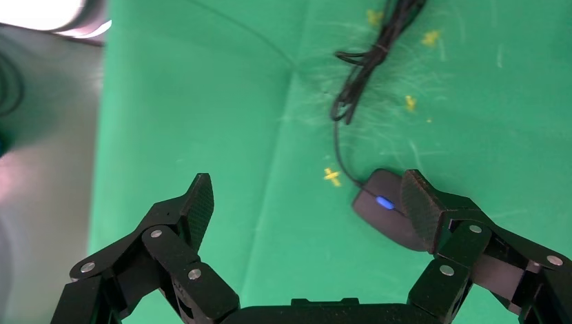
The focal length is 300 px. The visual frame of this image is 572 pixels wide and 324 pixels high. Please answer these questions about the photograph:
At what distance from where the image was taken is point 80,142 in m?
0.276

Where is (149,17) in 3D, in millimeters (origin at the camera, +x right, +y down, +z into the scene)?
(-110, -117, 243)

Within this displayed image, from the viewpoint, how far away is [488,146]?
295mm

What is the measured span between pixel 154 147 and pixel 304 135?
137 millimetres

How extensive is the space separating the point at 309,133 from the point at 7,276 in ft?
1.128

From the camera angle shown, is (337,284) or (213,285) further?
(337,284)

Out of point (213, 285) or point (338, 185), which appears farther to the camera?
point (338, 185)

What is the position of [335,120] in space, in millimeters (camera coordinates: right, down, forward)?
(45, -38, 277)

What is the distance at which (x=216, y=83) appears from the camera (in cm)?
26.1

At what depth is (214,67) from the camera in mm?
257

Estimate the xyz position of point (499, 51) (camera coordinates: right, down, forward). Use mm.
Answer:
(193, -100, 268)

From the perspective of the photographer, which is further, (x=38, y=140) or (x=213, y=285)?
(x=38, y=140)

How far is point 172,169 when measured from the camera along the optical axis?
28.0cm

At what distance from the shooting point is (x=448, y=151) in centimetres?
29.3

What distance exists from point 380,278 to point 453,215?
25.5 cm

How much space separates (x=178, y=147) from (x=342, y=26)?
178mm

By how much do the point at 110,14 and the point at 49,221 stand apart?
0.209 meters

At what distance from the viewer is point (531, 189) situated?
1.030ft

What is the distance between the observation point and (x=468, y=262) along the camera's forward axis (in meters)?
0.083

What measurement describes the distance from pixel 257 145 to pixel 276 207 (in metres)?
0.065

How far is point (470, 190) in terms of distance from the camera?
308 mm
